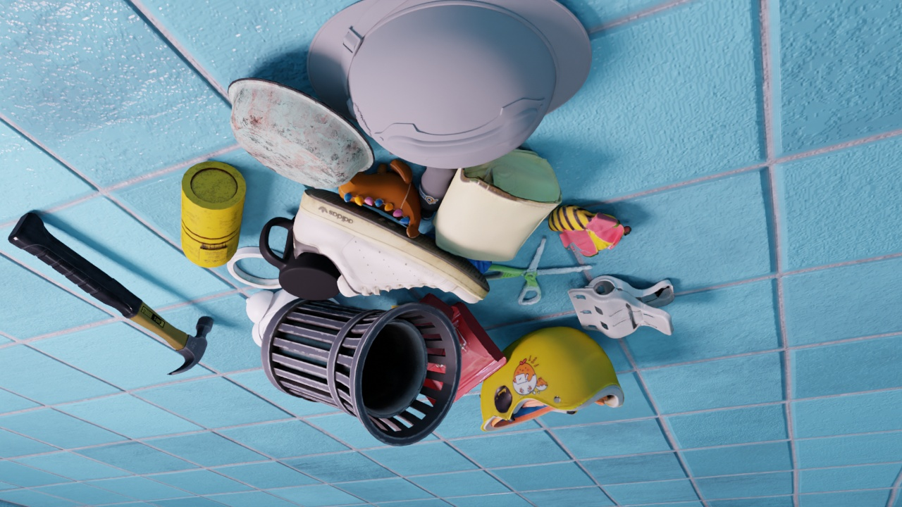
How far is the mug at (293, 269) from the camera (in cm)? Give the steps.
Edges: (264, 225), (333, 297)
Real span across the view ≈ 12.6 cm
Apparent span = √((333 - 264)² + (297 - 225)²) = 100 px
Focal length ≈ 650 px
Distance = focal length × real span / apparent span = 650 × 12.6 / 100 = 81.9 cm
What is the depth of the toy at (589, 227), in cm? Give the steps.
Edges: (551, 212), (628, 233)
Real span across the view ≈ 9.9 cm
Apparent span = √((628 - 551)² + (233 - 212)²) = 80 px
Distance = focal length × real span / apparent span = 650 × 9.9 / 80 = 80.4 cm
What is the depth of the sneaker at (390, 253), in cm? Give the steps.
Edges: (297, 211), (483, 299)
Real span across the view ≈ 23.9 cm
Apparent span = √((483 - 297)² + (299 - 211)²) = 206 px
Distance = focal length × real span / apparent span = 650 × 23.9 / 206 = 75.4 cm
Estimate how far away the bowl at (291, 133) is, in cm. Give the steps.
Edges: (229, 85), (369, 168)
Real span across the view ≈ 16.2 cm
Apparent span = √((369 - 229)² + (168 - 85)²) = 163 px
Distance = focal length × real span / apparent span = 650 × 16.2 / 163 = 64.6 cm
